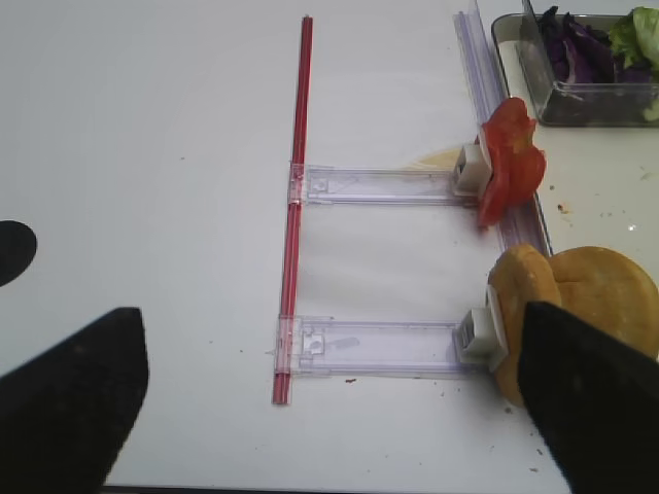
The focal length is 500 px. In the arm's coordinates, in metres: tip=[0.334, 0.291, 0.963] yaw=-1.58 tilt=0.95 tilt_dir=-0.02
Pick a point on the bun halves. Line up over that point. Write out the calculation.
Bun halves: at (587, 298)
Where the gripper would land: (326, 467)
Error right in the picture ≈ 0.148 m
Error up in the picture ≈ 0.077 m
Picture right, in the arm's axes = (cos(yaw), sin(yaw)) = (cos(-1.58), sin(-1.58)) = (-0.009, -1.000)
Picture up, in the arm's axes = (-sin(yaw), cos(yaw)) = (1.000, -0.009)
Move = error right · picture right + error up · picture up = 0.148 · (-0.009, -1.000) + 0.077 · (1.000, -0.009) = (0.076, -0.149) m
Goal = tip + move = (0.334, 0.291) + (0.076, -0.149) = (0.410, 0.142) m
Length of the move = √(0.076² + (-0.149)²) = 0.167 m
Lined up to begin with (within 0.02 m)? 0.167 ≥ 0.02, so no
